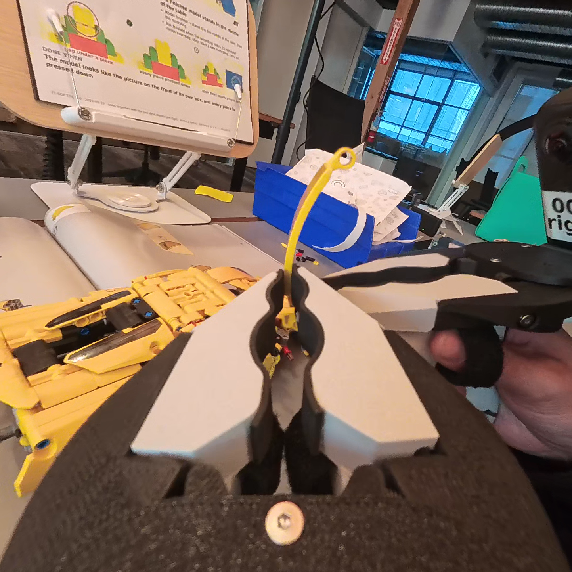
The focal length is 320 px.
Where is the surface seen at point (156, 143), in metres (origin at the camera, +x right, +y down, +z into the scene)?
(-0.167, -0.182, 0.429)

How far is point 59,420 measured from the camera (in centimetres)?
14.8

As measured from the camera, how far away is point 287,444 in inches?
8.58

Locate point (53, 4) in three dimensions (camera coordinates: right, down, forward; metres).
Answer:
(-0.230, -0.277, 0.338)

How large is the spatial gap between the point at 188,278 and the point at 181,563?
223 millimetres

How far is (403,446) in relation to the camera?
6.3 cm

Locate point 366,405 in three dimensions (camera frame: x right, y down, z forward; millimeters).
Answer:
(19, 28, 72)

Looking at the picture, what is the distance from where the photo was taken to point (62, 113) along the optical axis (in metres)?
0.350

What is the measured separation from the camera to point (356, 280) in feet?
0.591

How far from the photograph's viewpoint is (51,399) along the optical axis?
15.5 cm

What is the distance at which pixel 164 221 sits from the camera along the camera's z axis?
1.655ft

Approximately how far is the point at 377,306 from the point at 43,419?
163 millimetres

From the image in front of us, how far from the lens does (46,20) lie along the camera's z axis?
1.098ft

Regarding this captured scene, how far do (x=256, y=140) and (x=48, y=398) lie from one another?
48.7 cm

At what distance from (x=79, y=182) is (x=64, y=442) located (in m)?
0.457

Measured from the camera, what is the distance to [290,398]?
10.29 inches

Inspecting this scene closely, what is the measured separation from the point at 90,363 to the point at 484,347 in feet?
0.659

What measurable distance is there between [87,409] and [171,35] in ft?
1.517
